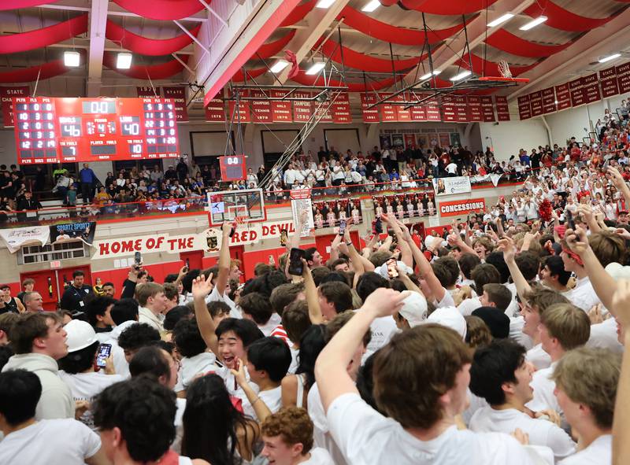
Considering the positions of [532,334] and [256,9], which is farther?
[256,9]

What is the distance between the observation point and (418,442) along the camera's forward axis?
58.0 inches

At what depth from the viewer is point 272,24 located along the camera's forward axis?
10.6 meters

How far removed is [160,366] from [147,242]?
14.5 metres

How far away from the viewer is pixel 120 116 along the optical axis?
13312mm

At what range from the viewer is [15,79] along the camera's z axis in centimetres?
1594

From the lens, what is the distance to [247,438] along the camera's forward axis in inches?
98.0

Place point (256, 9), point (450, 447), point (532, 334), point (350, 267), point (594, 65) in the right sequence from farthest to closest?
point (594, 65), point (256, 9), point (350, 267), point (532, 334), point (450, 447)

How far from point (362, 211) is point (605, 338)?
1748 cm

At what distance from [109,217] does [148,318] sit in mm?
11948

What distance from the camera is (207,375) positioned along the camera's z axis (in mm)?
2525

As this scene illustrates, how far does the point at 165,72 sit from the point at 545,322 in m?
17.2

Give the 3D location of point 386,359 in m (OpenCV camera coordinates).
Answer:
(0.21, 0.38, 1.55)

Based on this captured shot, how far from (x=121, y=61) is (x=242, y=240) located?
6.62m

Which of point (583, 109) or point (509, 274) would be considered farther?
point (583, 109)

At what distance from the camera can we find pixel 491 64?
21781mm

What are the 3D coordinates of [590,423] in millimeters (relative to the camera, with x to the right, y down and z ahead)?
(976, 678, 1832)

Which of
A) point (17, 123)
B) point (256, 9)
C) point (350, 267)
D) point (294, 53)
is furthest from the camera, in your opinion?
point (294, 53)

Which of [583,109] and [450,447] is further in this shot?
[583,109]

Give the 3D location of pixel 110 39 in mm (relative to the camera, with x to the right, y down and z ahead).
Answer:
(-5663, -5347, 14320)

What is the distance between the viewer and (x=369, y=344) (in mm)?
3398

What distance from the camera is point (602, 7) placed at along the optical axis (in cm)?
2080

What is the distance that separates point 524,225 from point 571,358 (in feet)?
25.5
